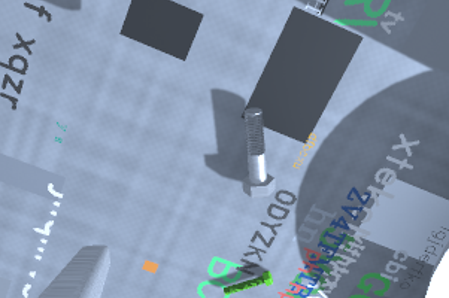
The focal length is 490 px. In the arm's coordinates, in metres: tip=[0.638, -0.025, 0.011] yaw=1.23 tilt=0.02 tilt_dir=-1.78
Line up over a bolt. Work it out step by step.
Bolt: pixel (255, 157)
Going straight down, the gripper lands at: (268, 144)
Offset right in the picture ≈ -0.005 m
Offset up in the picture ≈ -0.001 m
Picture right, in the arm's axes = (cos(yaw), sin(yaw)) = (cos(1.23), sin(1.23)) = (0.334, 0.942)
Picture up, in the arm's axes = (-sin(yaw), cos(yaw)) = (-0.942, 0.334)
Move = offset right × picture right + offset up × picture up = -0.005 × (0.334, 0.942) + (-0.001) × (-0.942, 0.334) = (-0.001, -0.005) m
Target = tip + move = (0.638, -0.025) + (-0.001, -0.005) = (0.637, -0.030) m
Length of the move = √((-0.001)² + (-0.005)²) = 0.005 m
Lined up before moving (within 0.02 m)? 0.005 < 0.02, so yes
